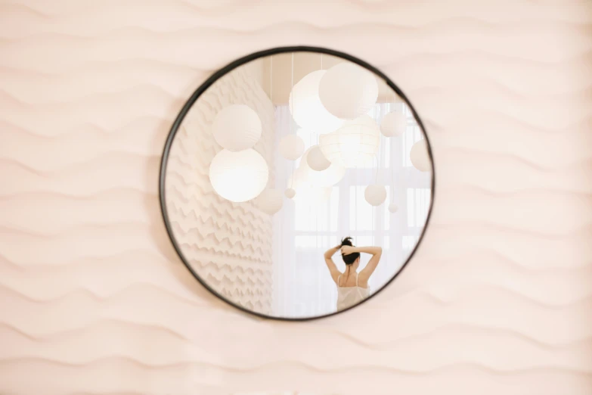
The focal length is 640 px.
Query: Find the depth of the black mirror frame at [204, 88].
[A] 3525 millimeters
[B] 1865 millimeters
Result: B
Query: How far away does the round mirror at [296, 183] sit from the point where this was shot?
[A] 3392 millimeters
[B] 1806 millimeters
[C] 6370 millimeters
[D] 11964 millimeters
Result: B
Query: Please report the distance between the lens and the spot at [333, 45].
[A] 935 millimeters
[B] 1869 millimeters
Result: B
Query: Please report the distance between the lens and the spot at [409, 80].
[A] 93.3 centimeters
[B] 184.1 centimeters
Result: B
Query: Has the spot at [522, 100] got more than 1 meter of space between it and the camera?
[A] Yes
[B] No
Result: A
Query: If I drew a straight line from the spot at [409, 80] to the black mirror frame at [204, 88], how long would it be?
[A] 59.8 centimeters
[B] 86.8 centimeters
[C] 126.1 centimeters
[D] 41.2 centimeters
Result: A
